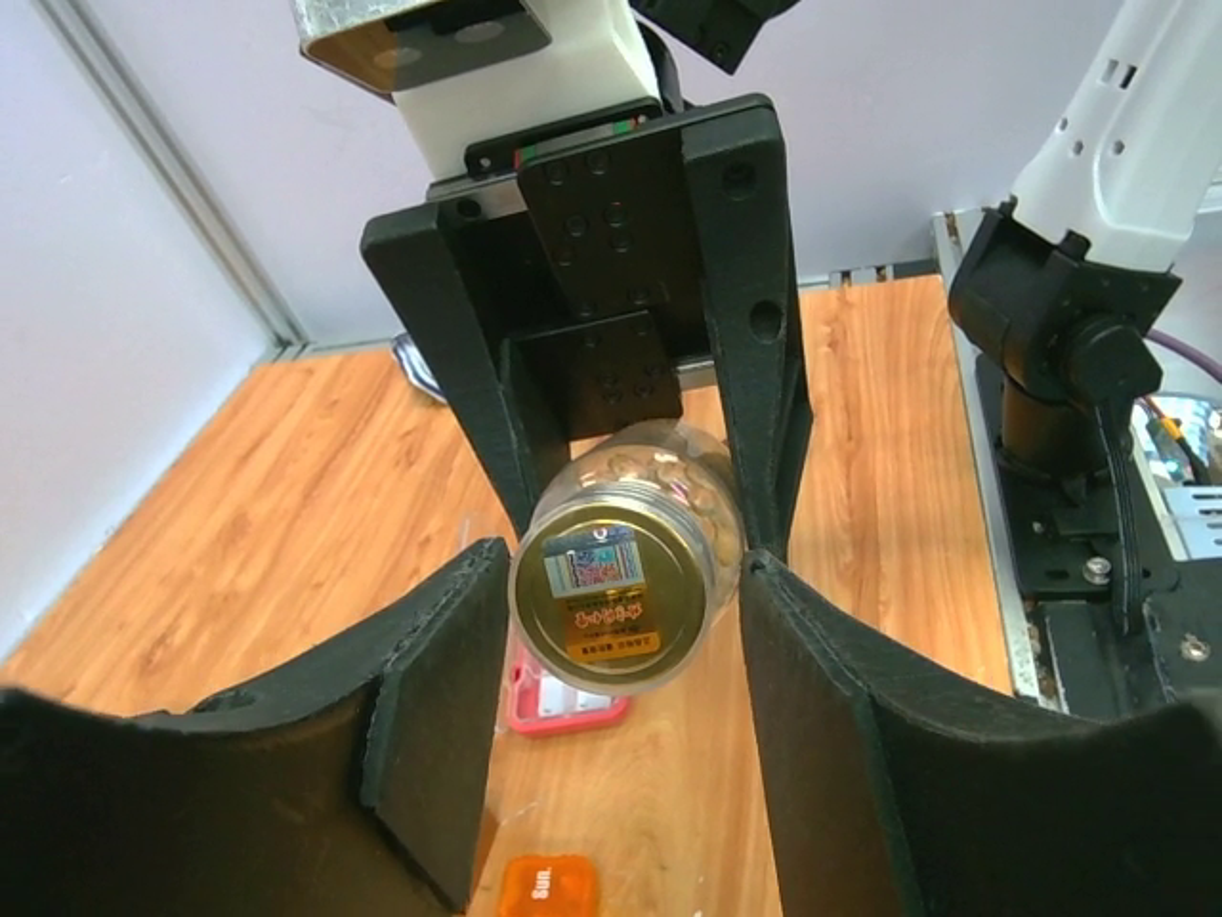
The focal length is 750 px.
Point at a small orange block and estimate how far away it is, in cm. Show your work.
Position in the image: (545, 887)
Endpoints: (503, 886), (596, 886)
Span in pixels = 596 - 503 = 93 px
Physical span ≈ 4.2 cm
Distance = focal length × physical span / span in pixels = 750 × 4.2 / 93 = 33.9 cm
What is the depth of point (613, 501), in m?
0.139
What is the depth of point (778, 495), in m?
0.185
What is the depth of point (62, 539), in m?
0.646
